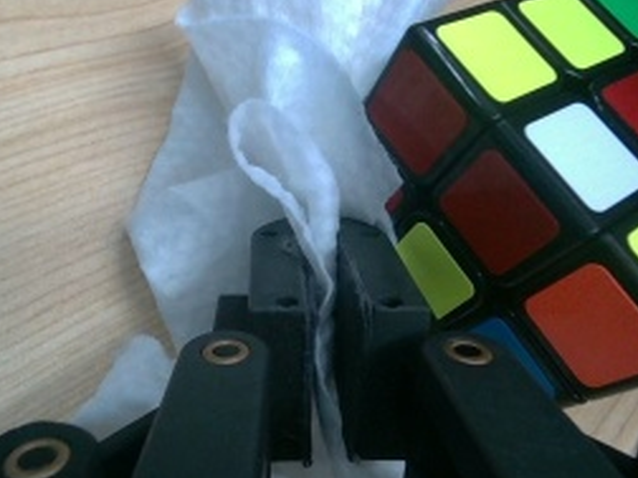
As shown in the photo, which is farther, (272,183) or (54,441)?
(272,183)

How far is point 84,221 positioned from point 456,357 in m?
0.080

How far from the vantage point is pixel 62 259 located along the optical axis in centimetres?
10.2

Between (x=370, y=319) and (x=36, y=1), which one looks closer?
(x=370, y=319)

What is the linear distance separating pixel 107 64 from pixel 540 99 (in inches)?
3.80

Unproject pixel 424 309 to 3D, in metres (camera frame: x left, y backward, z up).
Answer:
(-0.011, -0.062, -0.008)

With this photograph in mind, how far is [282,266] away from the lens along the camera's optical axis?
0.071m

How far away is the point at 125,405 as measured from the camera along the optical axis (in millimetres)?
83

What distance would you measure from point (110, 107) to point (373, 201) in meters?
0.071

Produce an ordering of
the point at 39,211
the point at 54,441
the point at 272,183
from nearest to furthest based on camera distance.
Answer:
the point at 54,441, the point at 272,183, the point at 39,211

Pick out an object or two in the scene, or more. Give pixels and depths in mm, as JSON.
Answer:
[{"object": "white wet wipe", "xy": [284, 110], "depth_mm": 85}]

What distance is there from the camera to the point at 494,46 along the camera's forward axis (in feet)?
0.266

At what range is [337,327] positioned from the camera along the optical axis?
7.4cm

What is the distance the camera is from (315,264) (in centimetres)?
7.6

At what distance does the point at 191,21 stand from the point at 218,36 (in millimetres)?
11

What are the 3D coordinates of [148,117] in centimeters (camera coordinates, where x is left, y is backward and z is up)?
(4.0, -12.4, 2.8)

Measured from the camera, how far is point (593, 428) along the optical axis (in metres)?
0.124

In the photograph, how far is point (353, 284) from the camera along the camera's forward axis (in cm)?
6.9
